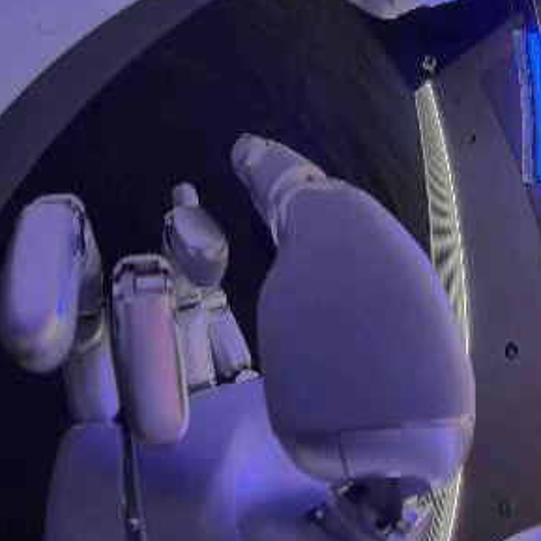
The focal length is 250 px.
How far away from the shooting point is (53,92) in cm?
16.4

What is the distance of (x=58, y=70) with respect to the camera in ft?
0.51

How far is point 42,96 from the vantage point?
15.1 cm

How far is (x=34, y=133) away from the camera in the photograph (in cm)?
16.8

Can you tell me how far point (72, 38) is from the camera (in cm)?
13.6
